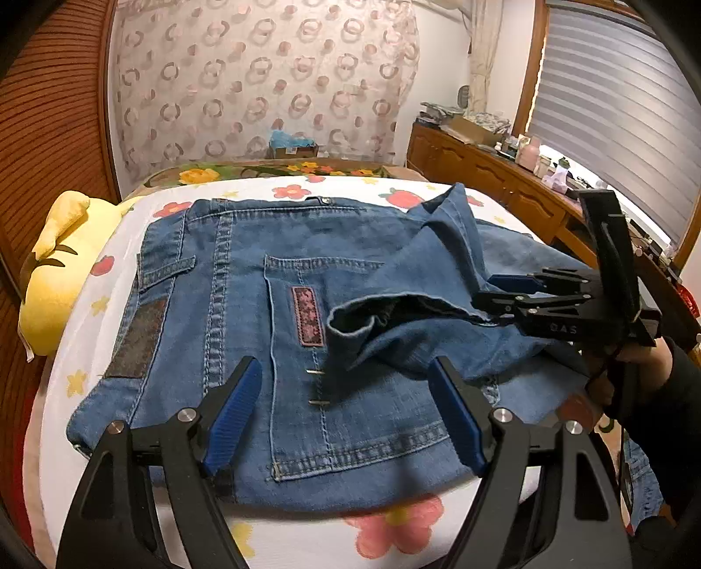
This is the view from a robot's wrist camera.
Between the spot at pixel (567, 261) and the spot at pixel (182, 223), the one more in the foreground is the spot at pixel (182, 223).
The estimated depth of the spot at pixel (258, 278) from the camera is 18.7 centimeters.
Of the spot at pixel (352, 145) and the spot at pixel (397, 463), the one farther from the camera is the spot at pixel (352, 145).
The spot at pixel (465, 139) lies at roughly 153.4 centimeters from the camera.
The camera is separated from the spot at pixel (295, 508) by 9.4 centimeters.
